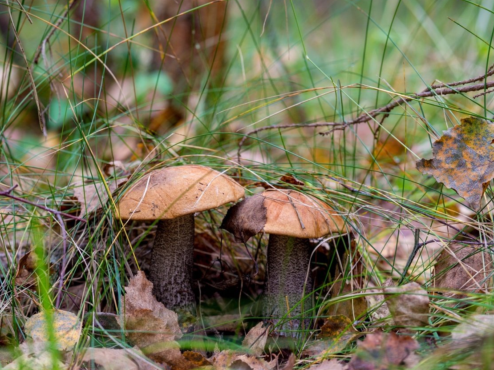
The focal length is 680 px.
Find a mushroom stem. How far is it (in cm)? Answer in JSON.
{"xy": [288, 282], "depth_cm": 46.1}
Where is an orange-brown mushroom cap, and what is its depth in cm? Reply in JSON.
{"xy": [177, 193], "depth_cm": 41.1}
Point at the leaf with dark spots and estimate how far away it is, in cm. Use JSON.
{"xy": [465, 158], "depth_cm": 42.4}
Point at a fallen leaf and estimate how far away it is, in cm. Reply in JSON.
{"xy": [153, 324], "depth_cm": 39.6}
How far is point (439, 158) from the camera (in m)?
0.43
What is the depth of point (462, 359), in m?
0.33
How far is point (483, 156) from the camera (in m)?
0.42
